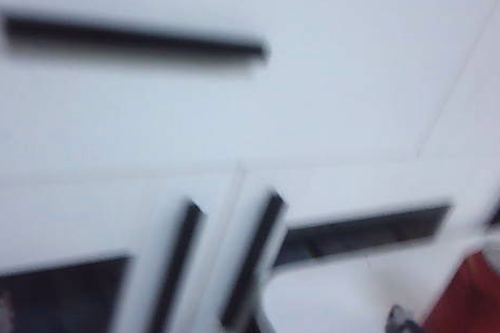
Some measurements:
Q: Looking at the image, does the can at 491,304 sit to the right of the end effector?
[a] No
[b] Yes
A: [b]
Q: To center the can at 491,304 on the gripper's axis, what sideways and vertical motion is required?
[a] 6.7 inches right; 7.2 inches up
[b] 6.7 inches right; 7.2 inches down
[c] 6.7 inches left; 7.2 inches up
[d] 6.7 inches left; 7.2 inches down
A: [b]
